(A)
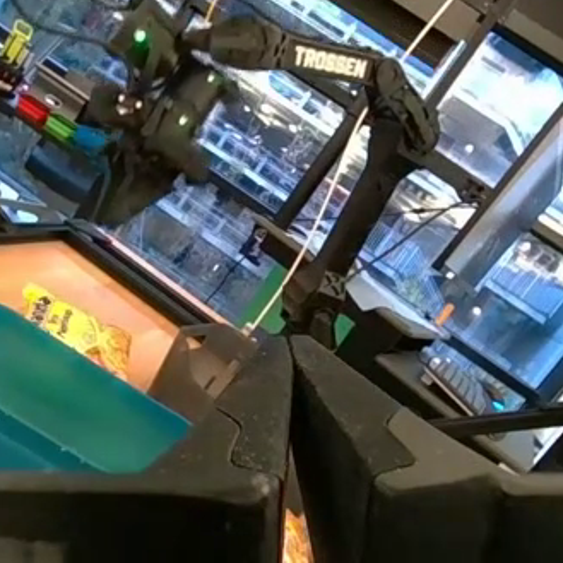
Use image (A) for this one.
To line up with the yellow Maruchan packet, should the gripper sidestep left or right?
left
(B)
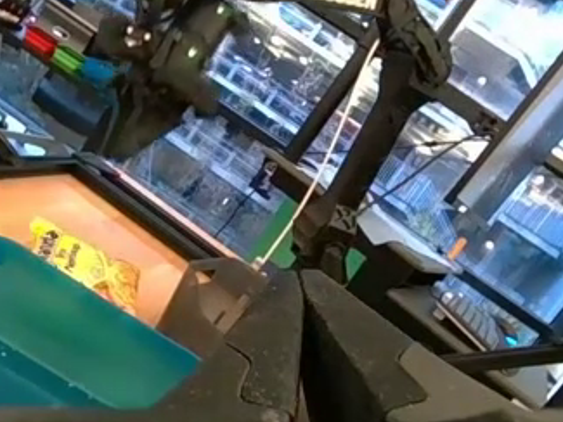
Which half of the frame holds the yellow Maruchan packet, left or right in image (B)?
left
